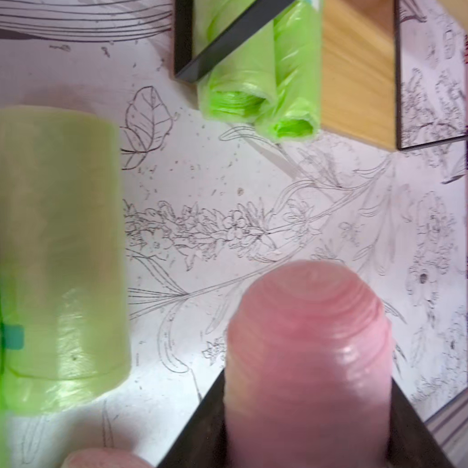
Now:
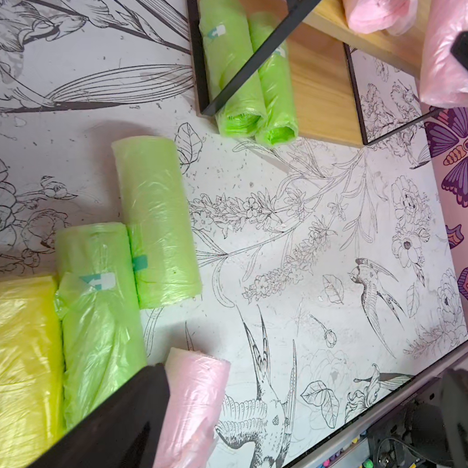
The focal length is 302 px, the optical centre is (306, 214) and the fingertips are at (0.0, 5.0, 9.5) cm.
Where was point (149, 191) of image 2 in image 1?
[46, 209]
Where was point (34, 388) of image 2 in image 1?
out of view
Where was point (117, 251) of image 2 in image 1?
out of view
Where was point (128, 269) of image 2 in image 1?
out of view
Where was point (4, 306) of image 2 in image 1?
out of view
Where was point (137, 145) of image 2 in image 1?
[30, 124]
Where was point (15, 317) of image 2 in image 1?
out of view
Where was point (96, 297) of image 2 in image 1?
out of view
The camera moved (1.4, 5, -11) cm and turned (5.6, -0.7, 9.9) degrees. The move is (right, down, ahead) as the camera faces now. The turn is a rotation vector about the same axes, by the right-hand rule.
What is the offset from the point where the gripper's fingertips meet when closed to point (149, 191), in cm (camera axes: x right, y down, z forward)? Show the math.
Match in image 1: (46, 209)
Lens distortion: small
Without the rotation = (46, 209) rotated by (-5.6, 0.7, -9.9) degrees = (55, 283)
Parallax in x = 55 - 149 = -94 px
Pixels from centre = 55 - 306 = -251 px
Depth = (focal length * move right - pixels from centre * move ahead) / parallax = (302 * 1.4 - (-251) * (-11)) / (-94) = (422.8 - 2761) / (-94) = -2338.2 / (-94) = 24.9 cm
Right of the camera = (x - centre x) * depth / focal length = (149 - 306) * 24.9 / 302 = -12.9 cm
Down from the camera = (y - centre y) * depth / focal length = (191 - 214) * 24.9 / 302 = -1.9 cm
From the fingertips = (right, down, depth) - fingertips = (-12.9, -1.9, 24.9) - (0.0, 5.0, 9.5) = (-12.9, -6.9, 15.4) cm
Between the fingers? no
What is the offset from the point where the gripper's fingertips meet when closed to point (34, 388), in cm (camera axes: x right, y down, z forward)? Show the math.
Match in image 1: out of view, so can't triangulate
Depth: about 17.9 cm
Right of the camera: about -16.2 cm
Down from the camera: about 9.7 cm
From the fingertips = (right, down, depth) - fingertips = (-16.2, 9.7, 17.9) - (0.0, 5.0, 9.5) = (-16.2, 4.7, 8.4) cm
Between the fingers? no
